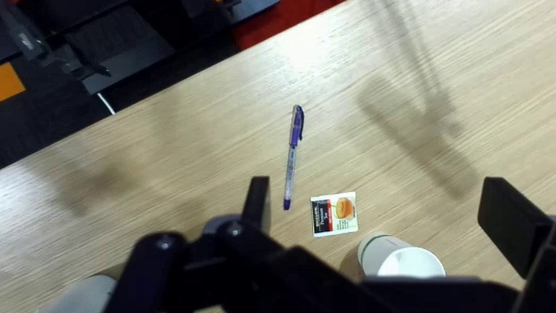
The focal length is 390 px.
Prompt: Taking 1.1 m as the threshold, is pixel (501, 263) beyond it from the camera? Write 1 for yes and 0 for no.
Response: 0

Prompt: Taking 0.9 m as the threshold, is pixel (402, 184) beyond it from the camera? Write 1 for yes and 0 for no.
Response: 0

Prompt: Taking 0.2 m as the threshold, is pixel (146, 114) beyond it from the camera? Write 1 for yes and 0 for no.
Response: 1

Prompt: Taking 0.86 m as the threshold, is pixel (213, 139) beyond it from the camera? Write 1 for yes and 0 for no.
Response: 0

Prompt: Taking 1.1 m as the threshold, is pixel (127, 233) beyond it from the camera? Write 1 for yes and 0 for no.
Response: 0

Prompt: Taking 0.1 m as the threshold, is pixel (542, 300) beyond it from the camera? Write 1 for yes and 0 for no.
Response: 0

